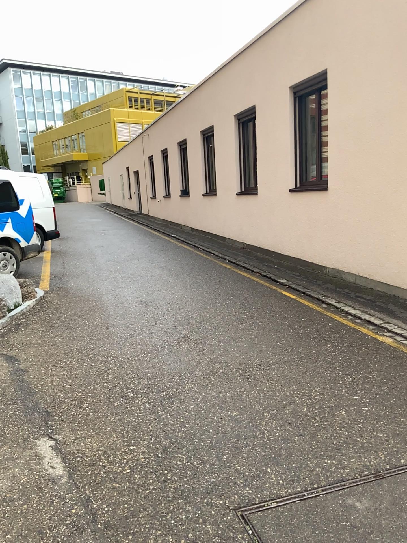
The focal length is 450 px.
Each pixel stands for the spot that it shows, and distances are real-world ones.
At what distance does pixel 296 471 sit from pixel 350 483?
0.90ft

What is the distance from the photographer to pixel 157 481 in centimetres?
238

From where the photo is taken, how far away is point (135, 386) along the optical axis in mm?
3484

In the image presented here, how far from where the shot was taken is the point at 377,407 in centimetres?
311

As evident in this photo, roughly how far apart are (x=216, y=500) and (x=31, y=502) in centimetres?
92

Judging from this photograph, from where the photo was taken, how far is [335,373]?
12.0 feet

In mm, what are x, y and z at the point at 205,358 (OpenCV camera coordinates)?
(27, 825, 4004)

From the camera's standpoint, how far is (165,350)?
4.21 meters

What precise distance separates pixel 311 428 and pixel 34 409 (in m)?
1.89

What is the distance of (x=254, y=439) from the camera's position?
2.75 meters

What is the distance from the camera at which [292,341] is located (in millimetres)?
4383

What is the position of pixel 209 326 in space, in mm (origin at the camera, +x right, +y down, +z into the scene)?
(77, 652, 4809)

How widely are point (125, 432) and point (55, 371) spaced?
1208 millimetres

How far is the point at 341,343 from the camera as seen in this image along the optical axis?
4344mm

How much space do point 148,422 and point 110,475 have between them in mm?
557

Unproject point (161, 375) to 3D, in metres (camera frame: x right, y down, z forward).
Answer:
(-0.34, 0.89, 3.67)

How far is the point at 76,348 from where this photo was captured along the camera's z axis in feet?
14.1
